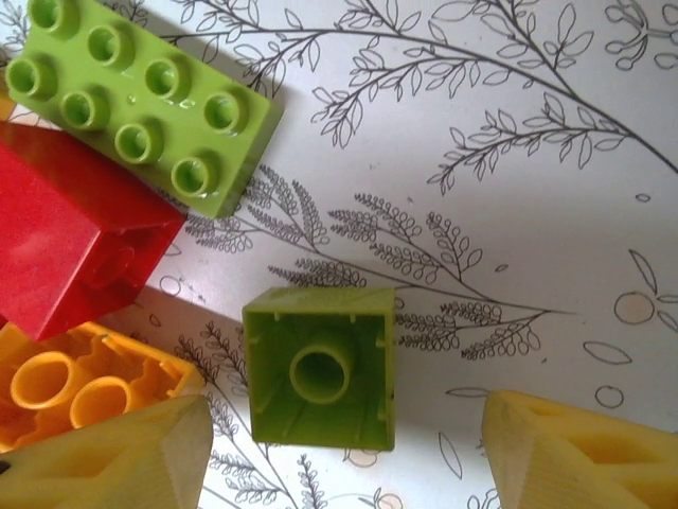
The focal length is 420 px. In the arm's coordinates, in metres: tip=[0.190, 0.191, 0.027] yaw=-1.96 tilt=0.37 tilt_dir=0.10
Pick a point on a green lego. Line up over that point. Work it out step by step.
Green lego: at (322, 367)
Where the gripper would land: (347, 411)
Error right in the image ≈ -0.007 m
Error up in the image ≈ 0.007 m
Image right, in the arm's axes = (cos(yaw), sin(yaw)) = (cos(-1.96), sin(-1.96)) = (-0.379, -0.925)
Image up, in the arm's axes = (-sin(yaw), cos(yaw)) = (0.925, -0.379)
Move = error right · image right + error up · image up = -0.007 · (-0.379, -0.925) + 0.007 · (0.925, -0.379) = (0.009, 0.004) m
Target = tip + move = (0.190, 0.191) + (0.009, 0.004) = (0.199, 0.195) m
Length of the move = √(0.009² + 0.004²) = 0.010 m
Lined up already (within 0.02 m)? 0.010 < 0.02, so yes
